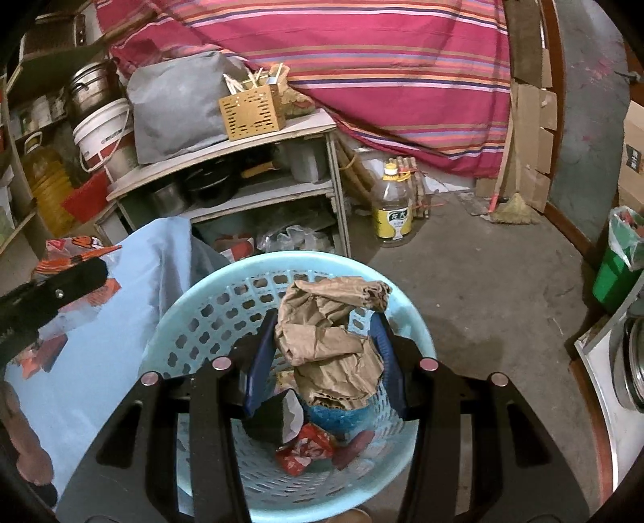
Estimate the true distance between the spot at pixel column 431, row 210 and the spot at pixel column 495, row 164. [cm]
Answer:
~48.2cm
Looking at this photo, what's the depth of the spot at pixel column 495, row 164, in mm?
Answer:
I'd estimate 1046mm.
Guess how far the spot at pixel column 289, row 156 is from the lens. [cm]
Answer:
Approximately 74.2cm.
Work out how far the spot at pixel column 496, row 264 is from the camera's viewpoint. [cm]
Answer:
Close to 85.0cm.
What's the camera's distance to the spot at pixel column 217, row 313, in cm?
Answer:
The depth is 26.5cm.
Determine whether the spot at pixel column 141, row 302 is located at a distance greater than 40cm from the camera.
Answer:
no
